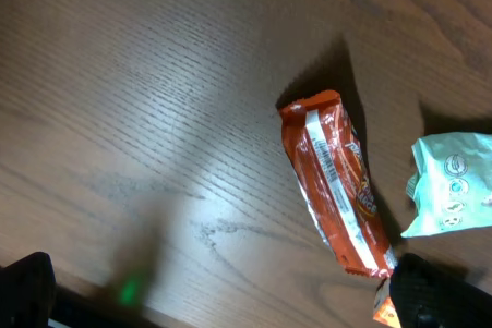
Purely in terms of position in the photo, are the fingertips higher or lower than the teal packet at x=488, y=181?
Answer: lower
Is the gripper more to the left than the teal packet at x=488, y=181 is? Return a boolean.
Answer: true
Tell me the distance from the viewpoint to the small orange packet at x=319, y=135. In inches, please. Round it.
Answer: 9 in
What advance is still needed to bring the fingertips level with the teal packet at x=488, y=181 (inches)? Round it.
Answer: 4 in
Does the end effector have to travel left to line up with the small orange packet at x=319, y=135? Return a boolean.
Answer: false
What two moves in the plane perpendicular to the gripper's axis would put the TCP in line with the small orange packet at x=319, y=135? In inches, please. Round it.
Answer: right: 3 in and down: 1 in
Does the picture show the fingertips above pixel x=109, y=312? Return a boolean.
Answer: true
